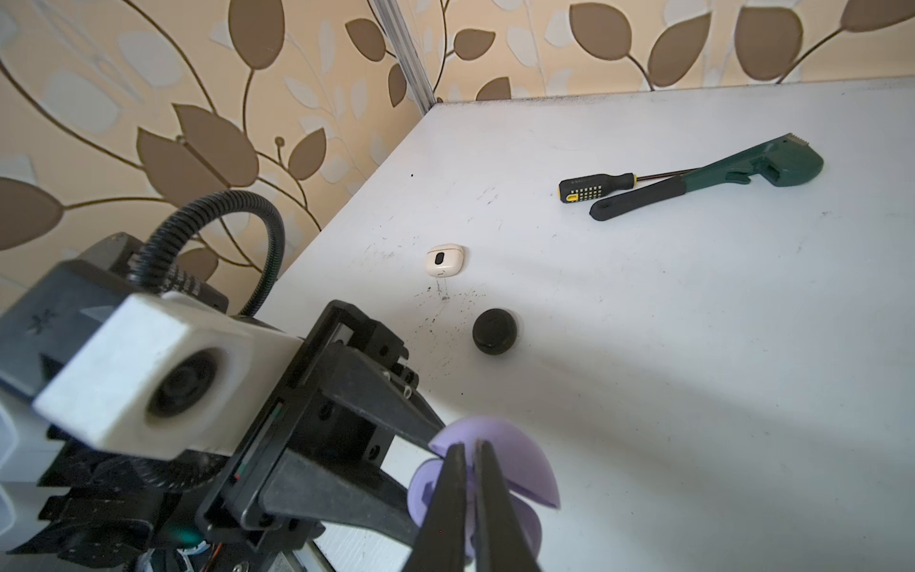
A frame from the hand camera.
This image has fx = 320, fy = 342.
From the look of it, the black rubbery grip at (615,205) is 39.1 cm from the camera.
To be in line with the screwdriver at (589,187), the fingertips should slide 15.8 cm right.
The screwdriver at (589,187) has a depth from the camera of 41.1 cm.
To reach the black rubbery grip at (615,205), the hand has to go right.
